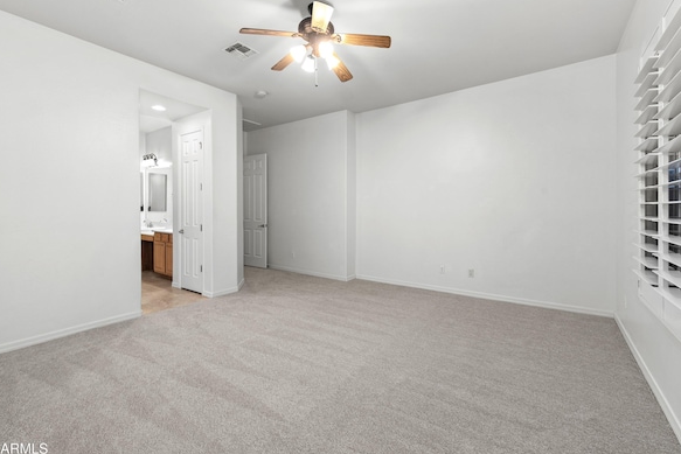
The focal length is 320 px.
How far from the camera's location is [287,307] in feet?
12.9

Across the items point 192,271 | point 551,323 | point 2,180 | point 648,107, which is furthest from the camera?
point 192,271

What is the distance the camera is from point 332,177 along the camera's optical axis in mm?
5479

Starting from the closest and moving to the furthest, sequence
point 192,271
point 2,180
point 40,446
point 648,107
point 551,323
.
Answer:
point 40,446
point 648,107
point 2,180
point 551,323
point 192,271

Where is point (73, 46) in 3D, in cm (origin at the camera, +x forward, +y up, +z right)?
(298, 169, -250)

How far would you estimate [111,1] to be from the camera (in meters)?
2.50

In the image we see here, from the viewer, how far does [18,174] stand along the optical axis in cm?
271

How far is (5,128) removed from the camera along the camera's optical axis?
2.64 meters

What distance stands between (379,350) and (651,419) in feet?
5.54

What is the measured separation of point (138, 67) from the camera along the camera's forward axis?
3.45 meters

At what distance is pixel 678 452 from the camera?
5.31ft

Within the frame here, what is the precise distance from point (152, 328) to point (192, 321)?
363 millimetres

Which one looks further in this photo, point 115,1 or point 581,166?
point 581,166

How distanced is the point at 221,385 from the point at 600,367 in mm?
2787

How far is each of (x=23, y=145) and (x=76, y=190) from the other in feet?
1.69

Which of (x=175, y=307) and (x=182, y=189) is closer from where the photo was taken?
(x=175, y=307)

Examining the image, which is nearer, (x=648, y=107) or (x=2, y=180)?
(x=648, y=107)

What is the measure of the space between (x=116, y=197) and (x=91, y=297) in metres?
1.01

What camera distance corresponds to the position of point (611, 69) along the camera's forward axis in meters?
3.49

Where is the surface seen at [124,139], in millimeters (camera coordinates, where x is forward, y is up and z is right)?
(3357, 917, -2258)

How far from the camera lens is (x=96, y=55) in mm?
3131

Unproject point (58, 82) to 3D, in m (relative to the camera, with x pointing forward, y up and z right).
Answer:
(2.91, 1.32, -2.56)

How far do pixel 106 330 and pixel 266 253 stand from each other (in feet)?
11.3
